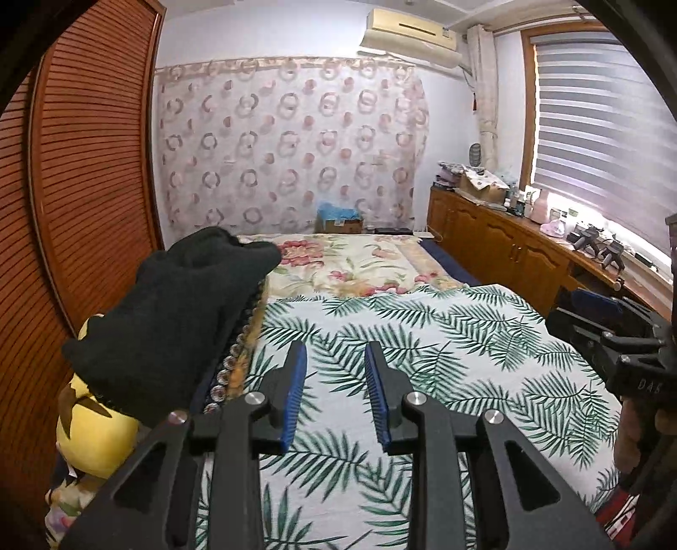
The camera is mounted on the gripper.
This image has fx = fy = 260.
Q: The floral blanket at (360, 262) vs the spot at (269, 401), which is nearer the lens?
A: The spot at (269, 401).
Q: Estimate how far from the lens the cluttered wooden cabinet at (529, 236) is. Answer in centimetres.
A: 117.8 cm or so.
Q: Depth reading at the black garment at (169, 322)? Answer in centimetres.
A: The camera is 21.4 cm from the black garment at (169, 322).
Q: Please determine whether the palm-leaf bedspread at (423, 338) is closer to the camera than the spot at (550, 303).
A: Yes
Q: Report the point-to-point distance between the palm-leaf bedspread at (423, 338) and the cluttered wooden cabinet at (529, 236). Answer in centimetres.
A: Approximately 132.1 cm.
Q: Estimate how far from the lens the spot at (513, 103) is. Answer in centimetres.
A: 134.8 cm, roughly.
Q: Identify whichever of the spot at (548, 360) and the spot at (468, 305) lies farther from the camera.
A: It's the spot at (468, 305).
